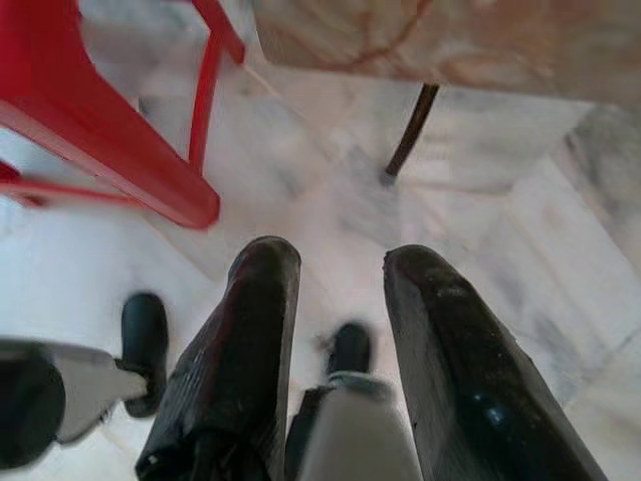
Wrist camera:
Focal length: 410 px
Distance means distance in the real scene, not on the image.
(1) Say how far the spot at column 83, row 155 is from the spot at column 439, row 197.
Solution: 54.0 cm
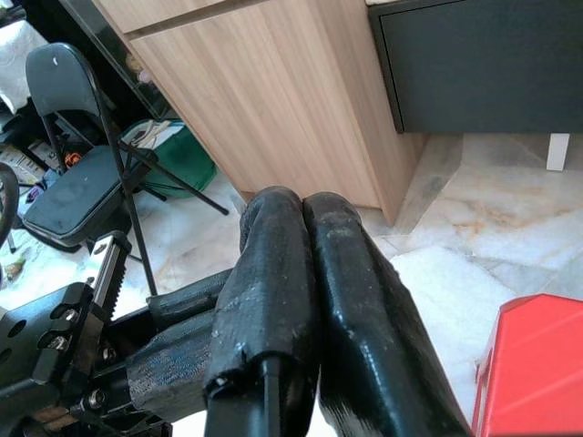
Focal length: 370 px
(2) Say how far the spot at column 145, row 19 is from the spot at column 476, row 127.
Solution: 83.8 cm
